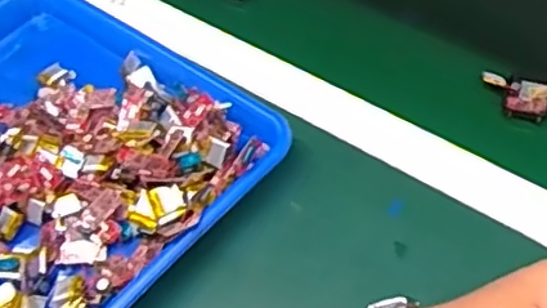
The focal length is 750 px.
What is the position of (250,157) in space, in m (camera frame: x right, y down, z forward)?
(-0.015, 0.002, 0.540)

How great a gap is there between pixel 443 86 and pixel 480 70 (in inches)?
1.30

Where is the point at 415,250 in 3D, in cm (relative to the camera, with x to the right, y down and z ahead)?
(9.7, 6.5, 50.6)

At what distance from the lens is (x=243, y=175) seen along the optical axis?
53.7cm

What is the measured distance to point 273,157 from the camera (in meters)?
0.545

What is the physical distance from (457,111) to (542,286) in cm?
21.8

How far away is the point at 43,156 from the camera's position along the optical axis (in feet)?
1.846

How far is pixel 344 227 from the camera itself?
522 mm

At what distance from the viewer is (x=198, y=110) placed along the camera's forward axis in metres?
0.563

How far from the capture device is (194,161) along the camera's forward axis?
54.8 cm

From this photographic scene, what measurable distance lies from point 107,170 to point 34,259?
0.078 m

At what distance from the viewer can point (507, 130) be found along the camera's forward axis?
0.558 metres

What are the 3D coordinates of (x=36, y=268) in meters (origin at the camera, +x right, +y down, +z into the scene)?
(-0.158, 0.077, 0.533)

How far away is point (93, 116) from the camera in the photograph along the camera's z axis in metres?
0.607

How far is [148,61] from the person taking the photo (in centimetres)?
64.3

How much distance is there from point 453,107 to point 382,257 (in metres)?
0.152

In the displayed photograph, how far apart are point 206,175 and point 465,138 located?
0.663 ft
